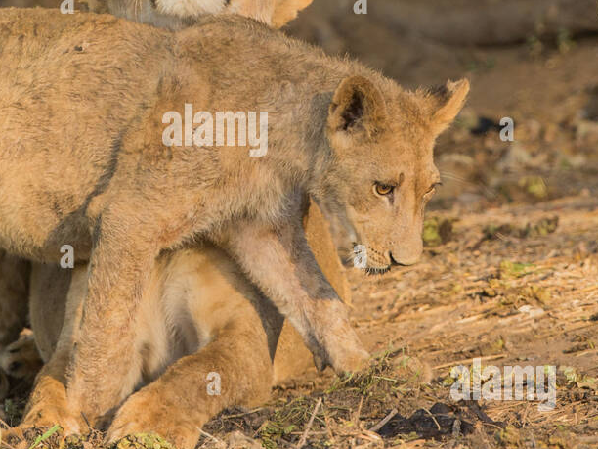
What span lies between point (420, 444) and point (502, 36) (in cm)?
844

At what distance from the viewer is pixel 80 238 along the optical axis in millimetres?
5976

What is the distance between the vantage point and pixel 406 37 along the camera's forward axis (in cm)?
1347

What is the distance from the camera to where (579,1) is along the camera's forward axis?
12579mm

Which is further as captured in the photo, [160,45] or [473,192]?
[473,192]

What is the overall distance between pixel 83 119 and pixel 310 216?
119 centimetres

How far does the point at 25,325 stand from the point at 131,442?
226 cm

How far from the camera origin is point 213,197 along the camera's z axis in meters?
5.68

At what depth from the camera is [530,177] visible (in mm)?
10837

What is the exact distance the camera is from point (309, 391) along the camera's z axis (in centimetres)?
628

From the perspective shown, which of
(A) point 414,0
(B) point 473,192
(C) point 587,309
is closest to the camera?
(C) point 587,309

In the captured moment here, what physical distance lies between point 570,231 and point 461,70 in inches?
191

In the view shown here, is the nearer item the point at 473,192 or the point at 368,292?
the point at 368,292

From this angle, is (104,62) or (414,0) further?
(414,0)

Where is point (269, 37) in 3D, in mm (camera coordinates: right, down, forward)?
(-128, -802, 6034)

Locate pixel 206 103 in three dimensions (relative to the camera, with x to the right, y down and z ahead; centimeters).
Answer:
(-38, -50, 575)

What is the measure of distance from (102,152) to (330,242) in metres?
1.34

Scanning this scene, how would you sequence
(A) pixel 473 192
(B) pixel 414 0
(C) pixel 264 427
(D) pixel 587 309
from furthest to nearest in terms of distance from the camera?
1. (B) pixel 414 0
2. (A) pixel 473 192
3. (D) pixel 587 309
4. (C) pixel 264 427

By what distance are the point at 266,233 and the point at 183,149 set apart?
2.04ft

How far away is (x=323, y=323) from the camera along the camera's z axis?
20.2ft

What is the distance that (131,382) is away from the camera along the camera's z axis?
6.33m

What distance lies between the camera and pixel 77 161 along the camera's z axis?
588cm

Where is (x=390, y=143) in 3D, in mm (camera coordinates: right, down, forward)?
(353, -314, 5476)
